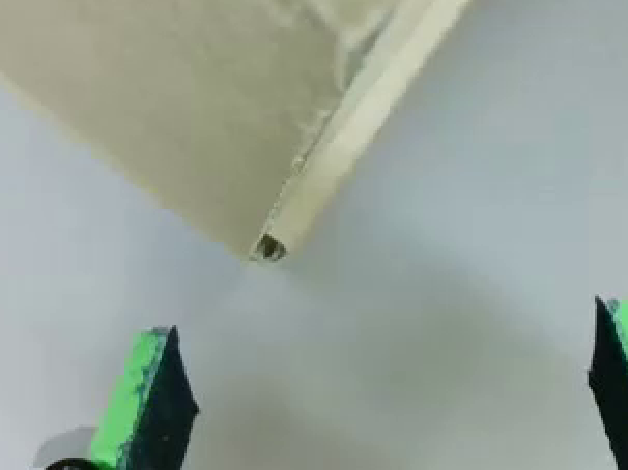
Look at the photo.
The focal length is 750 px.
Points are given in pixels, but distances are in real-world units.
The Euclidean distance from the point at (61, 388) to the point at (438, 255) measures 13.5 cm.
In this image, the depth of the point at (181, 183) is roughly 22.8 cm.
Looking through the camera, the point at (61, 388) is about 24.1 cm away.
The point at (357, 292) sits 24.8 cm from the camera.
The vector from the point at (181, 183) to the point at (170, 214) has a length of 2.0 cm.
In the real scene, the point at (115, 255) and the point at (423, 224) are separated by 10.3 cm, point to point.
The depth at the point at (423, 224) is 25.1 cm.
